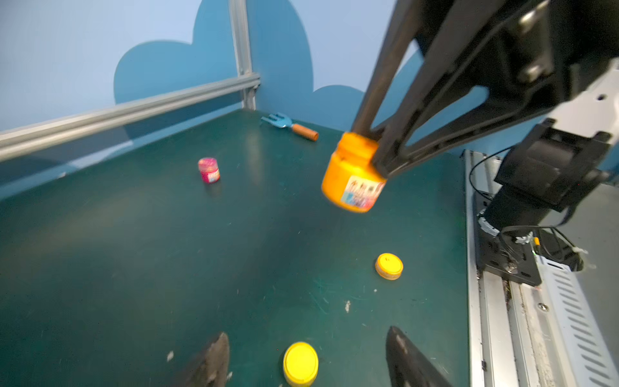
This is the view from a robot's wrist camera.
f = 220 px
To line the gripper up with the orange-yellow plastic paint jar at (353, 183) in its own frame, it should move 0.027 meters right and 0.046 meters up.
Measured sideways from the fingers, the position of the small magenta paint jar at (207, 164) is 0.179 meters left.
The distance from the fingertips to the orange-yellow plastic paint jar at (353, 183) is 0.074 meters.
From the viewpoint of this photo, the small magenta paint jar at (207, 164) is 0.398 meters away.
